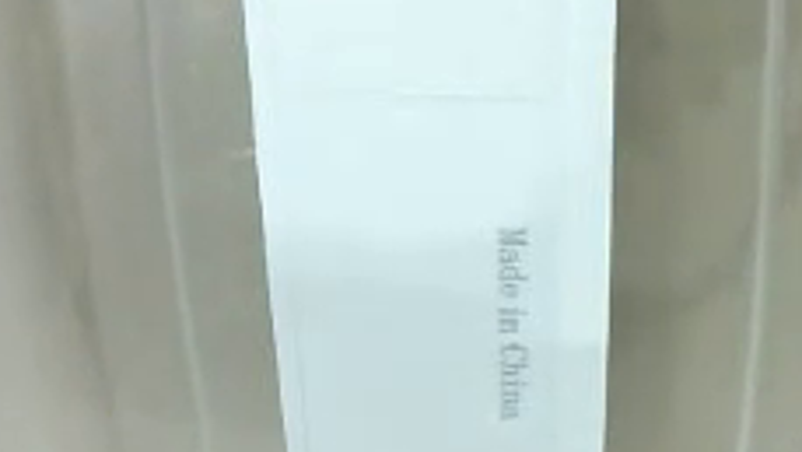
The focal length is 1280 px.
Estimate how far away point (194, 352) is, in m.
0.26
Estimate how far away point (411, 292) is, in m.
0.17
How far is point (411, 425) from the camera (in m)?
0.18
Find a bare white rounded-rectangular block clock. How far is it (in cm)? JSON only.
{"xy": [432, 201], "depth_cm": 16.5}
